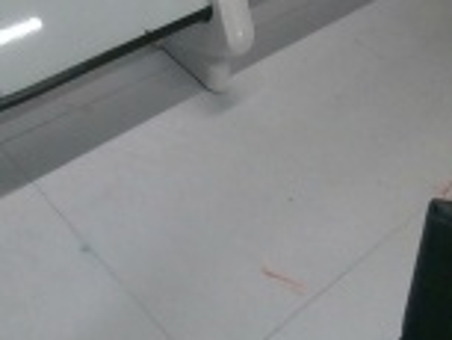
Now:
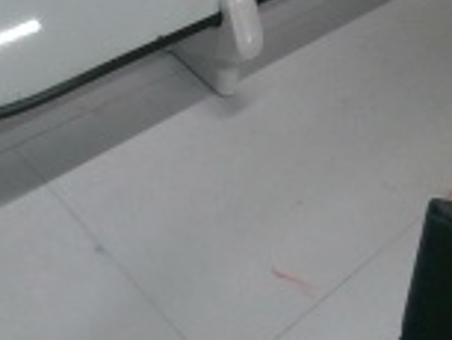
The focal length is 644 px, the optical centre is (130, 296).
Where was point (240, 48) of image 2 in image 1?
[231, 43]
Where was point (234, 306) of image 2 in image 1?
[224, 305]
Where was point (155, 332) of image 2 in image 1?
[142, 333]
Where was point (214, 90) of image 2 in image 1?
[205, 86]
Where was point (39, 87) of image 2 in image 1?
[23, 84]
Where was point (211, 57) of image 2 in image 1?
[201, 52]
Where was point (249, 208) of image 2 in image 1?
[240, 206]
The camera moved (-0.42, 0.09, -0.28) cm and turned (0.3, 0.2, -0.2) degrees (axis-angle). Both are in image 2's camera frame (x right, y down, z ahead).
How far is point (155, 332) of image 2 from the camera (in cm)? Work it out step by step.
Same point in image 1: (142, 333)
Lens distortion: small
Corrected for the turn = (142, 333) rotated by (-0.3, -0.2, 0.2) degrees = (140, 336)
Shift in x = 140 - 155 = -15 px
Pixels from centre = 140 - 130 = 10 px
Depth = (focal length * move right - pixels from centre * move ahead) / shift = (644 * (-0.42) - 10 * (-0.28)) / (-15) = (-270.48 - (-2.8)) / (-15) = -267.68 / (-15) = 17.8 cm
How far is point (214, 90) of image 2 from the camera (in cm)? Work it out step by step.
Same point in image 1: (205, 86)
Lens distortion: small
Corrected for the turn = (205, 86) rotated by (-0.3, -0.2, 0.2) degrees = (203, 90)
Shift in x = 203 - 214 = -11 px
Pixels from centre = 203 - 130 = 73 px
Depth = (focal length * move right - pixels from centre * move ahead) / shift = (644 * (-0.42) - 73 * (-0.28)) / (-11) = (-270.48 - (-20.44)) / (-11) = -250.04 / (-11) = 22.7 cm
